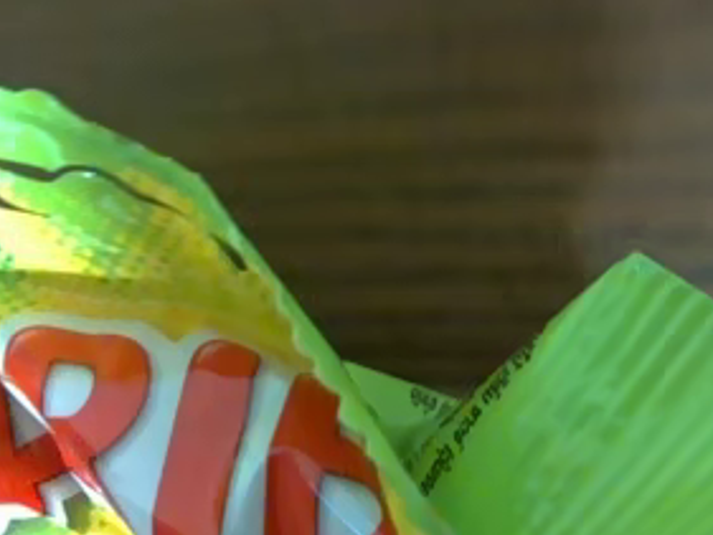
Operator: Is point (353,186) at less than 0.065 meters from the camera?
Robot: no
Operator: what's the real distance point (470,107) to point (353,186)
Give it in m.
Robot: roughly 0.018 meters
Operator: Say which is more distant from the camera: point (1,328) or point (470,107).
Robot: point (470,107)
